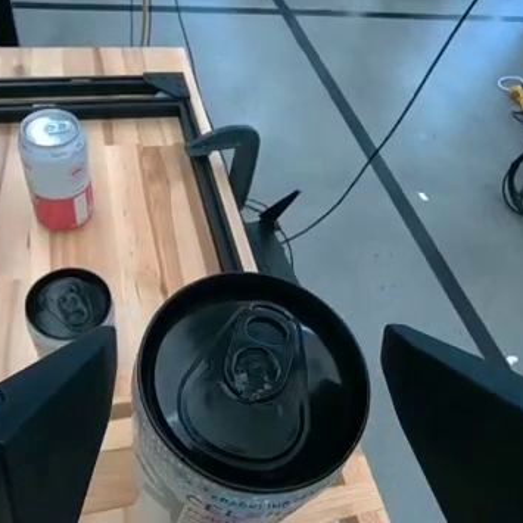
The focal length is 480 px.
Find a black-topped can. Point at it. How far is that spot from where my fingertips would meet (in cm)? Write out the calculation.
Where the fingertips would meet: at (255, 341), depth ≈ 10.9 cm
Black-topped can: at (68, 304), depth ≈ 31.0 cm
Forward = object depth − fingertip depth = 31.0 − 10.9 = 20.1 cm
Right of the fingertips ≈ -10.2 cm
Down from the fingertips ≈ 1.0 cm
Straight-line distance = √(forward² + right² + down²) = √(20.1² + (-10.2)² + 1.0²) = 22.6 cm
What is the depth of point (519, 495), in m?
0.066
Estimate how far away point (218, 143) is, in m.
0.606
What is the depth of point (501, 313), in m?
1.602
